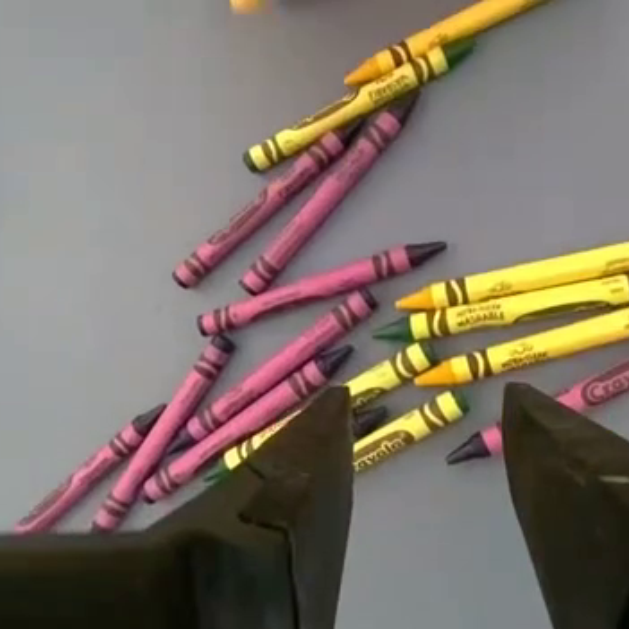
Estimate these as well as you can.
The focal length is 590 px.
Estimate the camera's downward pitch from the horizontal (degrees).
65 degrees

